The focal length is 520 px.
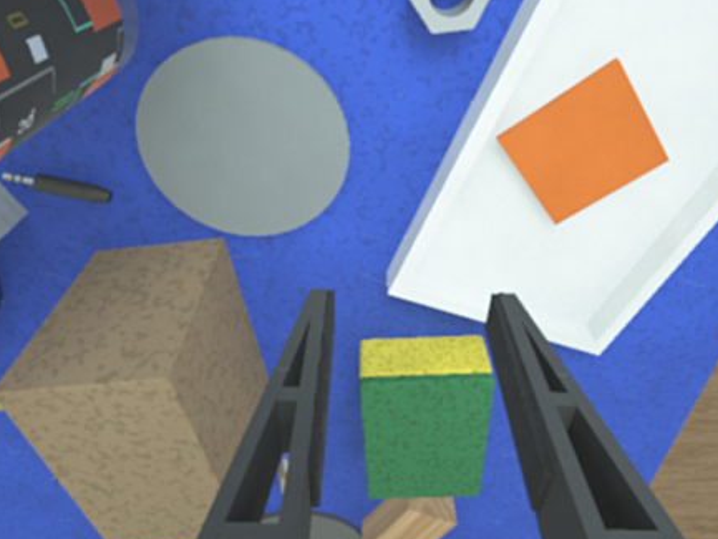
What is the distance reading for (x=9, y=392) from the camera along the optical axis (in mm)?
185

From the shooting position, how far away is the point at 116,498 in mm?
224

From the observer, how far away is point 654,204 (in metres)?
0.234

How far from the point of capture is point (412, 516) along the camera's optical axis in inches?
14.15

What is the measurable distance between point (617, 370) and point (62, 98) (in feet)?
0.999

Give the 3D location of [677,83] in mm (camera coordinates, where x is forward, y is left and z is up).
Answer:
(200, -127, 74)

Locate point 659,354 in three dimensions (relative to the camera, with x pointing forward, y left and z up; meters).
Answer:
(0.297, -0.171, -0.047)

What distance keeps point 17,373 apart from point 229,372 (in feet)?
0.270

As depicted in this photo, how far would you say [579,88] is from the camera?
19.8 cm

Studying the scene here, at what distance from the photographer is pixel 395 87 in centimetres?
20.5

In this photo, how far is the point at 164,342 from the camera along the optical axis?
195 mm

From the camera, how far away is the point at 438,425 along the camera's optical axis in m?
0.283
